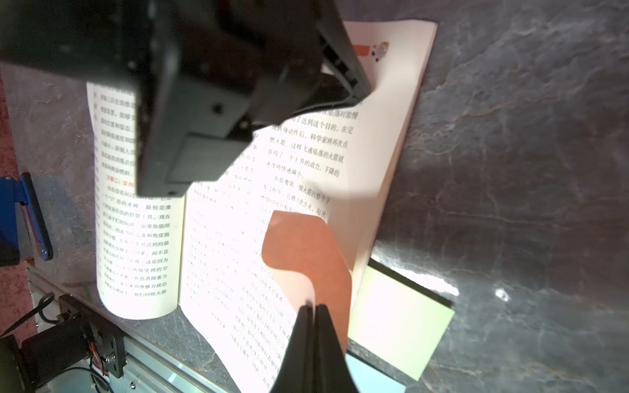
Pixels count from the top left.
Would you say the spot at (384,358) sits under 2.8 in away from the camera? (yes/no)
no
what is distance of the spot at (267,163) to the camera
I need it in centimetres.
roughly 16.6 cm
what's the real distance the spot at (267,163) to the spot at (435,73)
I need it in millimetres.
roughly 117 mm
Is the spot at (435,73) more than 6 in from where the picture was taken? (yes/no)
no
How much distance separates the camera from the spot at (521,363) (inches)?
roughly 4.6 in
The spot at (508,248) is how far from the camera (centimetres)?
roughly 11.3 cm
